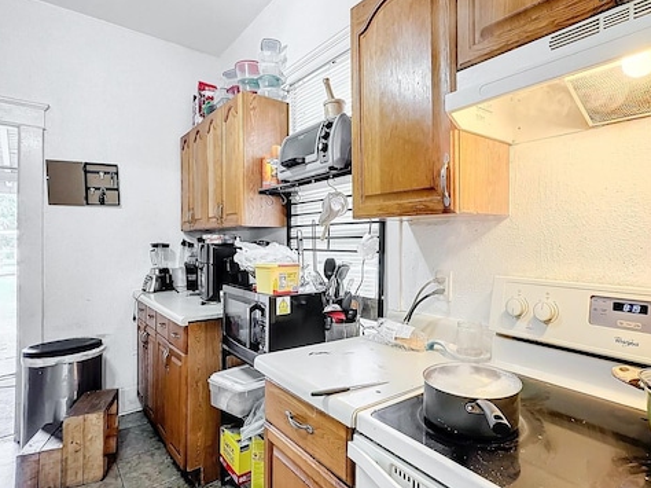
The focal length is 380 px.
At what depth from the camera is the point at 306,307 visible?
1.73m

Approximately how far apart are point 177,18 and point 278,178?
175 centimetres

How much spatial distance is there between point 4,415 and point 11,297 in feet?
12.6

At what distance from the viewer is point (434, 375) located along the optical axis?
2.92ft

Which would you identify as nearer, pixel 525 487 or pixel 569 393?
pixel 525 487

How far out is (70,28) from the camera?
3.03 meters

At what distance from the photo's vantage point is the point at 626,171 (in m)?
0.91

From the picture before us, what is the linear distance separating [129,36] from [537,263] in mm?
3523

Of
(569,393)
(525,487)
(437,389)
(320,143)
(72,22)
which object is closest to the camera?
(525,487)

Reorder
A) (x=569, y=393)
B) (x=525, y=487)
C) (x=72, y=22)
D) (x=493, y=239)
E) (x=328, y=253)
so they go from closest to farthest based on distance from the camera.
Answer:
(x=525, y=487)
(x=569, y=393)
(x=493, y=239)
(x=328, y=253)
(x=72, y=22)

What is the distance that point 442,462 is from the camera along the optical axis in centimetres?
67

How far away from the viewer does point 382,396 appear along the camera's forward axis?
38.5 inches

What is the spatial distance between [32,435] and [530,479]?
2951 mm

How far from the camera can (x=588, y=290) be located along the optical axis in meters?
0.95

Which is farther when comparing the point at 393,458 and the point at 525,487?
the point at 393,458

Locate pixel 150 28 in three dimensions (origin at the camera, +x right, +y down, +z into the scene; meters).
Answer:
(-1.37, -1.73, 3.15)

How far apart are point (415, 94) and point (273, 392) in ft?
3.43

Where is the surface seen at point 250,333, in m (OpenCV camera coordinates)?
(-0.32, 0.40, 1.80)

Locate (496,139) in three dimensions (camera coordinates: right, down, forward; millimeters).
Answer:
(543, -331, 1133)

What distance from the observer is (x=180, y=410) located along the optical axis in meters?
2.21

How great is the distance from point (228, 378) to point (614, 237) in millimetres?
1675

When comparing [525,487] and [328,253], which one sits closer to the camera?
[525,487]

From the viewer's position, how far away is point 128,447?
2688 mm
